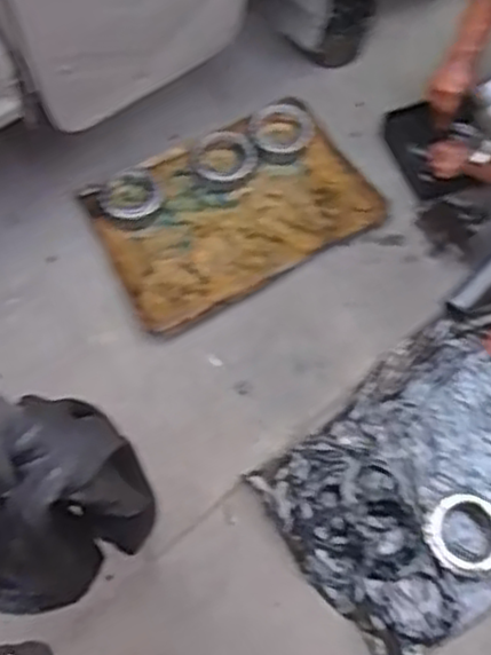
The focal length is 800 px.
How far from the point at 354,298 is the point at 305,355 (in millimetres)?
156

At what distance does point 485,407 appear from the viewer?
59.58 inches

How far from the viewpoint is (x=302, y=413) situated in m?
1.508

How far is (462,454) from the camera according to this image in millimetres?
1482

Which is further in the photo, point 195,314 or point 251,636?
point 195,314

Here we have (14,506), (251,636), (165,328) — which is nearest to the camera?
(14,506)

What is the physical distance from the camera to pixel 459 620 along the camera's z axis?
1.376 meters

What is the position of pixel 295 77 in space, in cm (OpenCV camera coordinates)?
(11.5, -56.9, 177.3)

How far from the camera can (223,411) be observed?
4.926ft

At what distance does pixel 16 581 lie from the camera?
3.140 ft

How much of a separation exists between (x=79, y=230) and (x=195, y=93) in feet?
1.286

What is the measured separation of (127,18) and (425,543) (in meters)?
0.984

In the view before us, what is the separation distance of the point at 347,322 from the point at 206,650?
63.0 cm

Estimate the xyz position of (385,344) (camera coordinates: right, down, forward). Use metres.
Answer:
(0.267, 0.029, 1.556)

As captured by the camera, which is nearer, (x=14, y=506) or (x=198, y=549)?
(x=14, y=506)

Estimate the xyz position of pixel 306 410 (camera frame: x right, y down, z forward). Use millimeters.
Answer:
(111, 150, 1511)

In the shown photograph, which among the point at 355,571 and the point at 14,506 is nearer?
the point at 14,506

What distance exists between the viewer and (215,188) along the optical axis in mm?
1685

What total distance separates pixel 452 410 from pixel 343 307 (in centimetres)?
27.9

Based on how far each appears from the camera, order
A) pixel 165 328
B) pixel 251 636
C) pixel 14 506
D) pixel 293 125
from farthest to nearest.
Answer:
pixel 293 125, pixel 165 328, pixel 251 636, pixel 14 506

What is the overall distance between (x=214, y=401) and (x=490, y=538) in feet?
1.727

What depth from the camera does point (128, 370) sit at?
5.012 ft

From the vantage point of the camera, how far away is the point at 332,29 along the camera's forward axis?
5.835 feet
